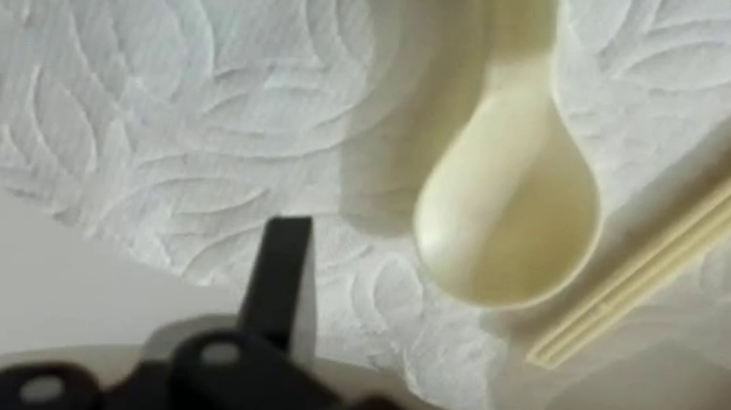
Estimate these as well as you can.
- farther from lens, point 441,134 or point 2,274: Point 2,274
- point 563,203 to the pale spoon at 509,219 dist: 1.1 cm
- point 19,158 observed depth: 17.9 cm
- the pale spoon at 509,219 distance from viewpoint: 18.8 cm
